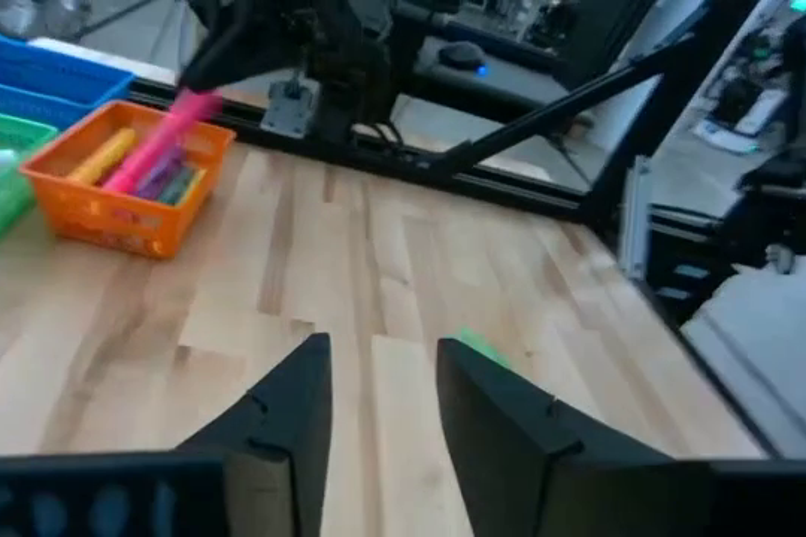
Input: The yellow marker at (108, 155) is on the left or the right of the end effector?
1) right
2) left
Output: 2
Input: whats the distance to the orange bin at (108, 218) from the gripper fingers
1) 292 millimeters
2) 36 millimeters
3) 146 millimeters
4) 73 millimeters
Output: 1
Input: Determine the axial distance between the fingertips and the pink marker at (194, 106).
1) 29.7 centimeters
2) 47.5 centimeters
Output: 1
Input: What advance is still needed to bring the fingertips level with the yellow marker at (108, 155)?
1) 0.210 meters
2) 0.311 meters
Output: 2
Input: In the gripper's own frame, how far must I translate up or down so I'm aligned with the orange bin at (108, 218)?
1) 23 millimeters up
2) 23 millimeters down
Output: 2
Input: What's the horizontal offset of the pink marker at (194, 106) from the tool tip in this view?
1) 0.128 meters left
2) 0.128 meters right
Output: 1
